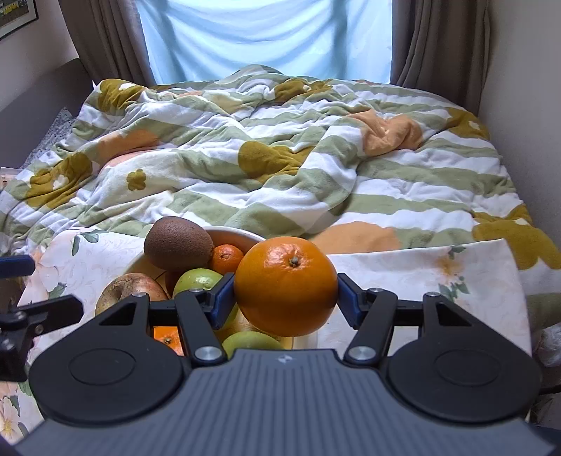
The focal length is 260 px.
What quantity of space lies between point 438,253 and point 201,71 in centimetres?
143.7

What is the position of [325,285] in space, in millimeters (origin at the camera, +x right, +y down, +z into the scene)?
(19, 31, 114)

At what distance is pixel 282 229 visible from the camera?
1.485ft

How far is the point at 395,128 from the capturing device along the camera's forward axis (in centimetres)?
65.5

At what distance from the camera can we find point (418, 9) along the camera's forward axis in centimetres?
69.8

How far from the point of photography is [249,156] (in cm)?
59.6

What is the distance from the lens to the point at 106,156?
0.709 meters

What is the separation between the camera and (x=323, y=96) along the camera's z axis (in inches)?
32.45

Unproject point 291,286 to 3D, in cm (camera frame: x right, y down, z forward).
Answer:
(0.3, 3.0, 11.0)

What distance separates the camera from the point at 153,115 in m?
0.705

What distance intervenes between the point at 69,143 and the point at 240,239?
101.1cm

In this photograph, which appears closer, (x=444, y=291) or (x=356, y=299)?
(x=356, y=299)

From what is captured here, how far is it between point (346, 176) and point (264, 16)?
99.7 centimetres

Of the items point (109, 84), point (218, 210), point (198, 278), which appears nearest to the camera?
point (198, 278)

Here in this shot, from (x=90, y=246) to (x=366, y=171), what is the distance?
59.0 cm

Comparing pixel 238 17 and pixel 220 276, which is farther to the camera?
pixel 238 17

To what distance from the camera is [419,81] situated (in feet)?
3.121

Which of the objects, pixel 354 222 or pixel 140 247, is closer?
pixel 140 247

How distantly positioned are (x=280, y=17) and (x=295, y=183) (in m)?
1.006

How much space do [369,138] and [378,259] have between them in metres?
0.462

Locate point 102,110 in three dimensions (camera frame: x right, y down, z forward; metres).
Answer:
(-0.726, -0.420, 0.798)

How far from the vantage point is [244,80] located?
0.957 meters

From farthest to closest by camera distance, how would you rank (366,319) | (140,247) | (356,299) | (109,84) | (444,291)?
(109,84), (140,247), (444,291), (356,299), (366,319)
